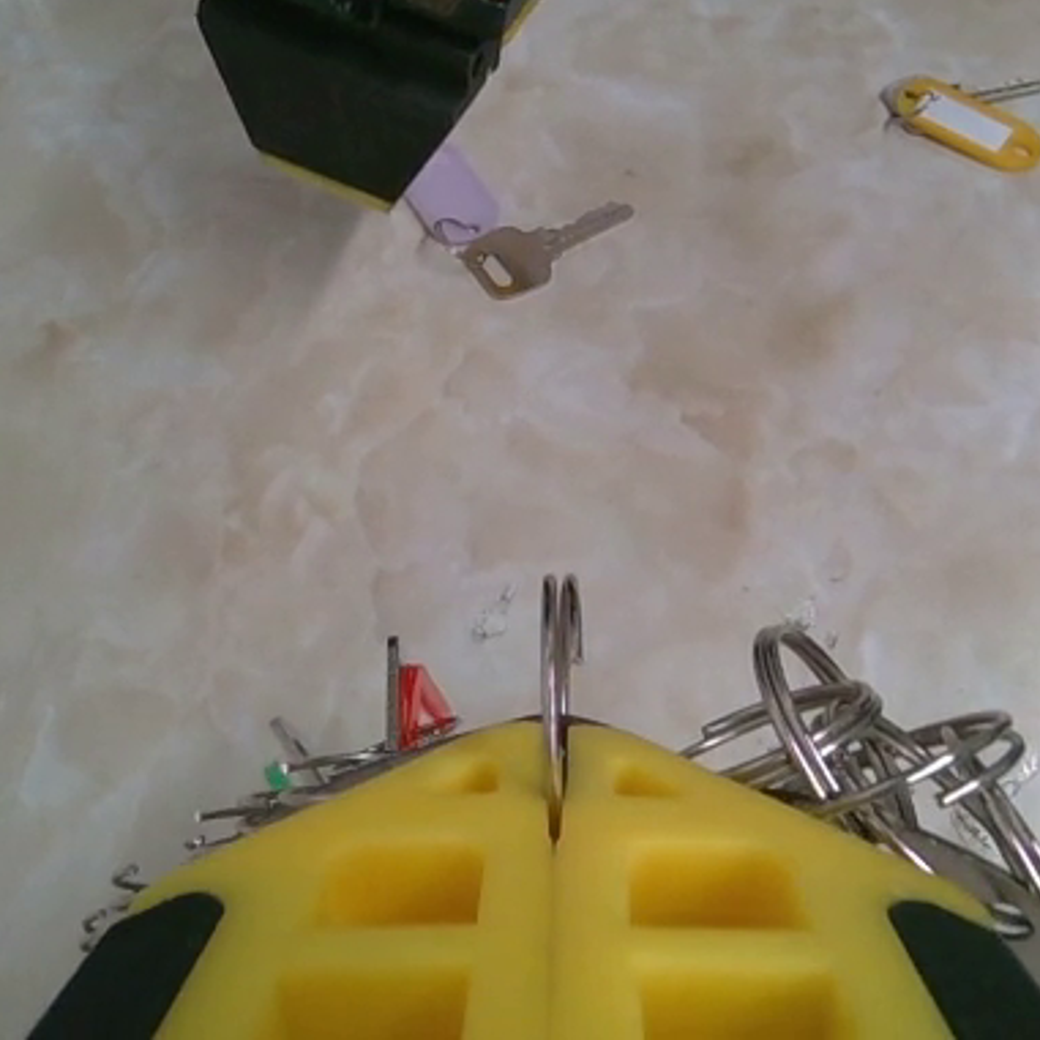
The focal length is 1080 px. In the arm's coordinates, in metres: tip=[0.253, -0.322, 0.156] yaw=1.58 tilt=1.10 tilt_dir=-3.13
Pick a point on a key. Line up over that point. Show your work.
Key: at (514, 260)
Where the gripper would land: (563, 1013)
Error right in the image ≈ -0.013 m
Error up in the image ≈ 0.193 m
Image right, in the arm's axes = (cos(yaw), sin(yaw)) = (cos(1.58), sin(1.58)) = (-0.009, 1.000)
Image up, in the arm's axes = (-sin(yaw), cos(yaw)) = (-1.000, -0.009)
Move = error right · image right + error up · image up = -0.013 · (-0.009, 1.000) + 0.193 · (-1.000, -0.009) = (-0.193, -0.015) m
Goal = tip + move = (0.253, -0.322) + (-0.193, -0.015) = (0.060, -0.337) m
Distance to move = √((-0.193)² + (-0.015)²) = 0.194 m
Already lined up (within 0.02 m)? 0.194 ≥ 0.02, so no
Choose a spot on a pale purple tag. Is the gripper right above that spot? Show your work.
Pale purple tag: at (451, 206)
Where the gripper would land: (563, 1013)
Error right in the image ≈ -0.033 m
Error up in the image ≈ 0.215 m
Image right, in the arm's axes = (cos(yaw), sin(yaw)) = (cos(1.58), sin(1.58)) = (-0.009, 1.000)
Image up, in the arm's axes = (-sin(yaw), cos(yaw)) = (-1.000, -0.009)
Move = error right · image right + error up · image up = -0.033 · (-0.009, 1.000) + 0.215 · (-1.000, -0.009) = (-0.215, -0.035) m
Goal = tip + move = (0.253, -0.322) + (-0.215, -0.035) = (0.038, -0.357) m
Distance to move = √((-0.215)² + (-0.035)²) = 0.218 m
Lined up (within 0.02 m)? 0.218 ≥ 0.02, so no
